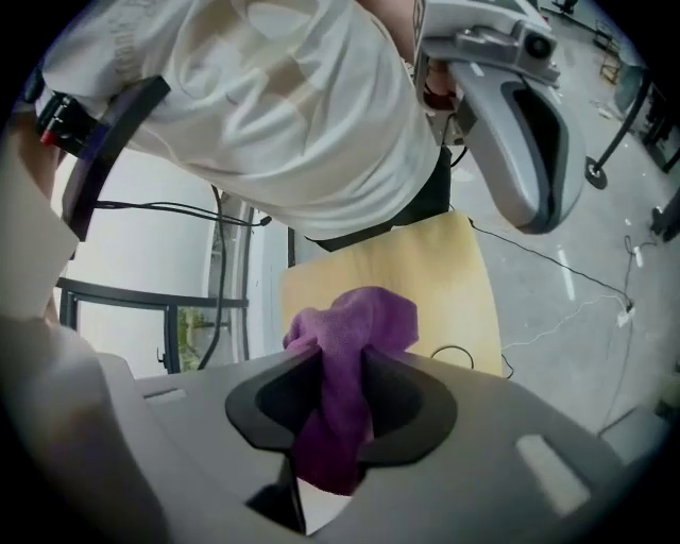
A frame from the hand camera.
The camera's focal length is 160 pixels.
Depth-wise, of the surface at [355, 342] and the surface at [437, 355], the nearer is the surface at [355, 342].
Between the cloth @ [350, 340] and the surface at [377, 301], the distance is 3 cm.
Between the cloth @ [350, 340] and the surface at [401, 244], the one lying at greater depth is the surface at [401, 244].
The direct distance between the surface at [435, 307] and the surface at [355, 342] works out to 28 cm.
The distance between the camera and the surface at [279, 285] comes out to 58 cm.
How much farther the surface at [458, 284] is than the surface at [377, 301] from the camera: 17 cm.
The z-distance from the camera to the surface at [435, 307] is 30 cm.
